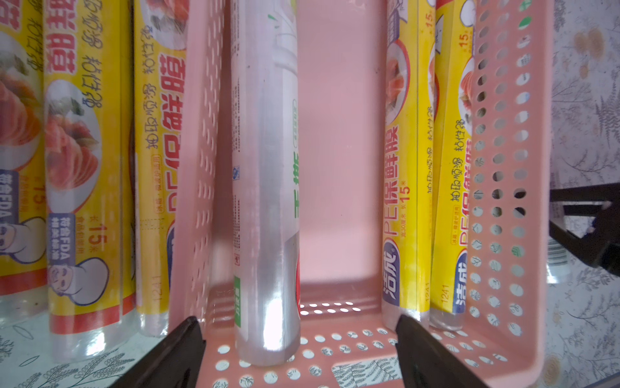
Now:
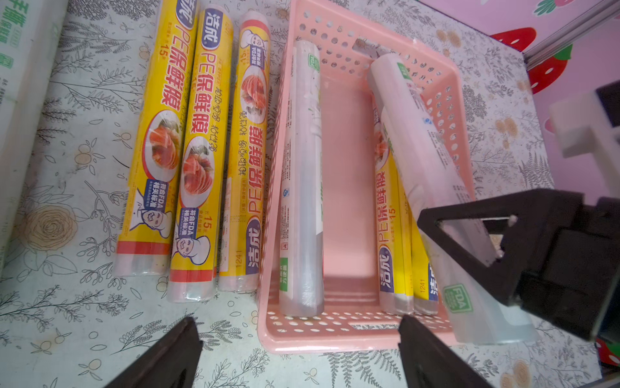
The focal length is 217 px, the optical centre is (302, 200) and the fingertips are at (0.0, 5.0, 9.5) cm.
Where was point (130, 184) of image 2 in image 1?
out of view
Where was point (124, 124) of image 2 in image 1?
out of view
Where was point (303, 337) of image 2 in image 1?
out of view
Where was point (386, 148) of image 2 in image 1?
[403, 86]
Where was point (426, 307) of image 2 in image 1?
[447, 321]
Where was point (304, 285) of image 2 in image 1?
[264, 321]
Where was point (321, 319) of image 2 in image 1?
[293, 362]
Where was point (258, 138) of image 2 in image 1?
[180, 78]
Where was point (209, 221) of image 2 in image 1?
[100, 232]
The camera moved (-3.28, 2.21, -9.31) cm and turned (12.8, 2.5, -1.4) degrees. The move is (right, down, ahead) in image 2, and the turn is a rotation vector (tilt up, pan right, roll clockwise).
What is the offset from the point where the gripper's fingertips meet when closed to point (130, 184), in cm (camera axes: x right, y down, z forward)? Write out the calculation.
Same point in image 1: out of view, so can't triangulate
Depth by eye ≈ 19.2 cm
Right of the camera = (x − centre x) × depth ÷ focal length = (130 − 302) × 19.2 ÷ 217 = -15.2 cm
Down from the camera = (y − centre y) × depth ÷ focal length = (184 − 200) × 19.2 ÷ 217 = -1.4 cm
From the fingertips = (right, down, depth) − fingertips = (-15.2, -1.4, 19.2) − (0.0, 5.0, 9.5) = (-15.2, -6.4, 9.7) cm
Between the fingers? no
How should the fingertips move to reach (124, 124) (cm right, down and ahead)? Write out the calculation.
Same point in image 1: out of view, so can't triangulate
Depth by eye ≈ 23.0 cm
Right of the camera ≈ -19.0 cm
Down from the camera ≈ -7.6 cm
From the fingertips = (right, down, depth) − fingertips = (-19.0, -7.6, 23.0) − (0.0, 5.0, 9.5) = (-19.0, -12.6, 13.5) cm
Between the fingers? no
